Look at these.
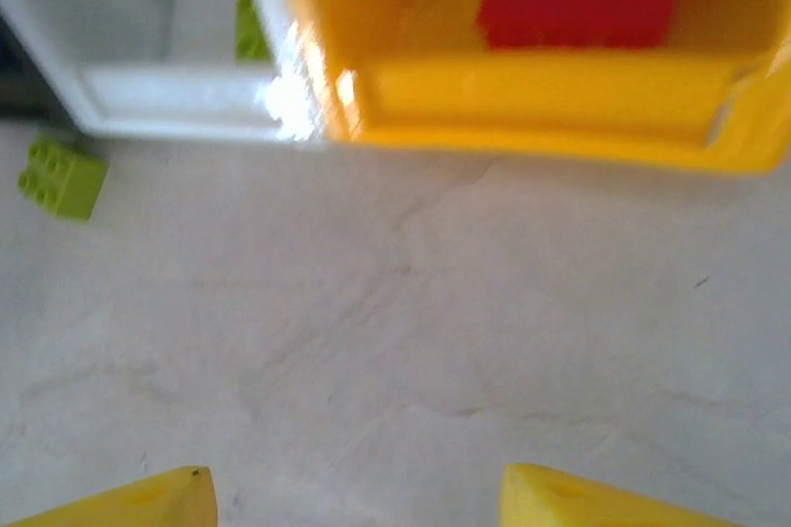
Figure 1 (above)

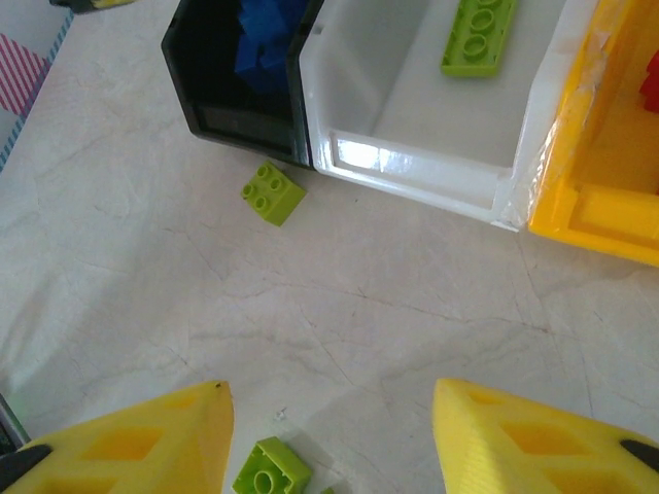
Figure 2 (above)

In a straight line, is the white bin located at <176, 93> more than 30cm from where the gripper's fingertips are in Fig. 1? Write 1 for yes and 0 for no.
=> 0
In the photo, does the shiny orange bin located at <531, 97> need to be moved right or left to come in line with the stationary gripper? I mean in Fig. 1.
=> left
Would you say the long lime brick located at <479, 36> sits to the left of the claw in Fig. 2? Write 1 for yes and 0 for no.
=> 0
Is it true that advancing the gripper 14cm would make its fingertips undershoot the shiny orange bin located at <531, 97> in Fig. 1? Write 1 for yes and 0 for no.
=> 0
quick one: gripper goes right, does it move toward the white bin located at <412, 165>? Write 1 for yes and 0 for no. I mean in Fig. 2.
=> 1
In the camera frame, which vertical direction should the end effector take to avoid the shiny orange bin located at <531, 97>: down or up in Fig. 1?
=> down
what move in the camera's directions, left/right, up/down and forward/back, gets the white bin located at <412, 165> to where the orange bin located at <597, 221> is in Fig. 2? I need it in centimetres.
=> right 6.5, down 3.1 and back 4.2
